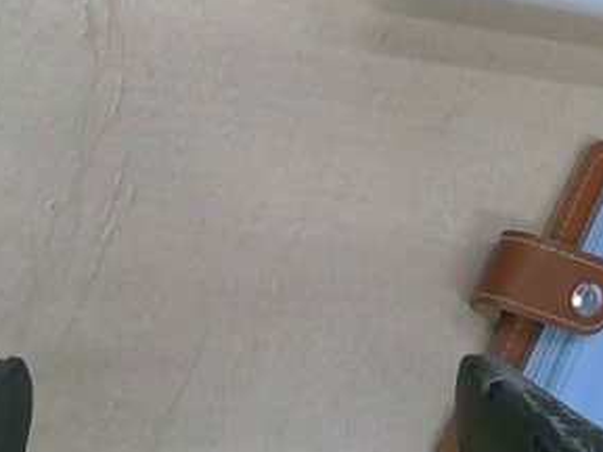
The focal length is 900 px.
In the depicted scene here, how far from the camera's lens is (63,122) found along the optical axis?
0.218 metres

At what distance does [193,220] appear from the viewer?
0.745ft

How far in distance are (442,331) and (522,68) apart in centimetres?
7.8

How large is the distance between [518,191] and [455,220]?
0.021 meters

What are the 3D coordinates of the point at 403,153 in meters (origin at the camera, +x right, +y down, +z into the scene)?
(0.027, -0.019, 0.245)

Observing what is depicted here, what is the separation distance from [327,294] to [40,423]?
3.11 inches

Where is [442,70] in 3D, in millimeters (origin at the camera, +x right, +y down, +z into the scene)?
(39, -43, 249)

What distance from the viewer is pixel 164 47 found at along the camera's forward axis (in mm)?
226

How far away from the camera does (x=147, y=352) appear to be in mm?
223

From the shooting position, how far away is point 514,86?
25.6cm

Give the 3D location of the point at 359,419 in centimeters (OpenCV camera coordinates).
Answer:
(1.5, 5.2, 24.0)

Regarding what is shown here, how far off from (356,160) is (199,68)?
4.8cm

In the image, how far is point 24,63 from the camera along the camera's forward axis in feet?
0.706

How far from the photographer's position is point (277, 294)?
0.234m

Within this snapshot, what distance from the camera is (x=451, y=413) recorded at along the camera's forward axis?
0.248 meters

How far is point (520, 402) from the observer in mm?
116

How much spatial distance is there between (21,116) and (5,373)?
3.82 inches
